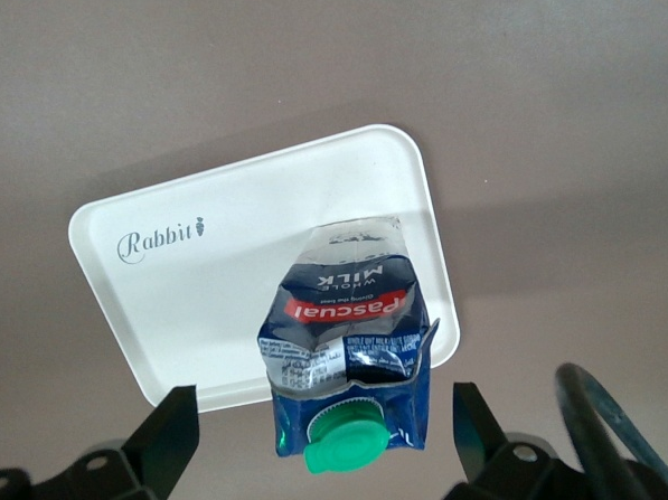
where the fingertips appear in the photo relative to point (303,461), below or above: above
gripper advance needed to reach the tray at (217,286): 21.7 cm
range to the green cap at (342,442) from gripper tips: 2.1 cm
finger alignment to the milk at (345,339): 0.7 cm to the right, then 2.1 cm up
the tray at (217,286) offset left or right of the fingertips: 10.7 cm to the left
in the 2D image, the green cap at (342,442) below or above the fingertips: below
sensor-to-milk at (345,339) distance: 16.1 cm
